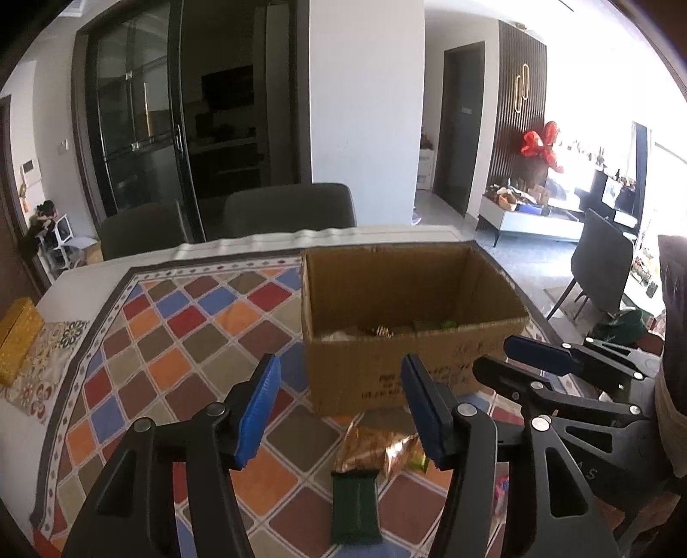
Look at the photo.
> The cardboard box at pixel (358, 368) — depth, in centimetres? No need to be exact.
23 centimetres
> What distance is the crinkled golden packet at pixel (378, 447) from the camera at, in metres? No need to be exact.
0.24 metres
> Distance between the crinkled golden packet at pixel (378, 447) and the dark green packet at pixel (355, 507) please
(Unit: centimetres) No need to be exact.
7 centimetres
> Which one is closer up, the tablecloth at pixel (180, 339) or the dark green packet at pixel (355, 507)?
the dark green packet
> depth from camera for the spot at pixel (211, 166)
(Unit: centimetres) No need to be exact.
278 centimetres
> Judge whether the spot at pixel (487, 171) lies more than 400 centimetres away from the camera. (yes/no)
no
